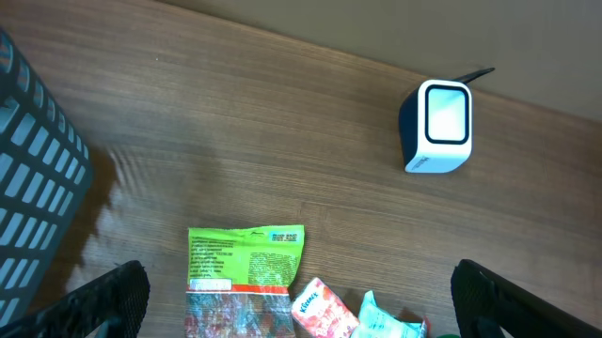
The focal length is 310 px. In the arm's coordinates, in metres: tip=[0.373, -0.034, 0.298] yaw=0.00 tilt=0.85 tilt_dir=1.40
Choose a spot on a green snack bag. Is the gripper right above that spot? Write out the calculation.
Green snack bag: pixel (246, 272)
Going straight down, the gripper lands at: (254, 285)
Error right in the picture ≈ -0.009 m
Error up in the picture ≈ 0.014 m
Picture right, in the arm's axes = (cos(yaw), sin(yaw)) = (cos(0.00), sin(0.00)) = (1.000, 0.000)
Picture up, in the arm's axes = (-sin(yaw), cos(yaw)) = (0.000, 1.000)
Move = error right * picture right + error up * picture up = -0.009 * (1.000, 0.000) + 0.014 * (0.000, 1.000) = (-0.009, 0.014) m
New position = tip + move = (0.373, -0.034) + (-0.009, 0.014) = (0.364, -0.020) m
Length of the move = sqrt((-0.009)^2 + 0.014^2) = 0.017 m
Lined up (within 0.02 m)? 0.017 < 0.02, so yes
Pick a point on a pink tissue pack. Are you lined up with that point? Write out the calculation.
Pink tissue pack: pixel (323, 310)
Going straight down, the gripper lands at: (254, 285)
Error right in the picture ≈ 0.082 m
Error up in the picture ≈ -0.026 m
Picture right, in the arm's axes = (cos(yaw), sin(yaw)) = (cos(0.00), sin(0.00)) = (1.000, 0.000)
Picture up, in the arm's axes = (-sin(yaw), cos(yaw)) = (0.000, 1.000)
Move = error right * picture right + error up * picture up = 0.082 * (1.000, 0.000) + (-0.026) * (0.000, 1.000) = (0.082, -0.026) m
New position = tip + move = (0.373, -0.034) + (0.082, -0.026) = (0.455, -0.060) m
Length of the move = sqrt(0.082^2 + (-0.026)^2) = 0.086 m
Lined up (within 0.02 m)? 0.086 >= 0.02, so no
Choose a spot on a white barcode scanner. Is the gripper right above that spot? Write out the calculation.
White barcode scanner: pixel (437, 127)
Going straight down, the gripper lands at: (254, 285)
Error right in the picture ≈ 0.242 m
Error up in the picture ≈ 0.213 m
Picture right, in the arm's axes = (cos(yaw), sin(yaw)) = (cos(0.00), sin(0.00)) = (1.000, 0.000)
Picture up, in the arm's axes = (-sin(yaw), cos(yaw)) = (0.000, 1.000)
Move = error right * picture right + error up * picture up = 0.242 * (1.000, 0.000) + 0.213 * (0.000, 1.000) = (0.242, 0.213) m
New position = tip + move = (0.373, -0.034) + (0.242, 0.213) = (0.615, 0.179) m
Length of the move = sqrt(0.242^2 + 0.213^2) = 0.322 m
Lined up (within 0.02 m)? 0.322 >= 0.02, so no
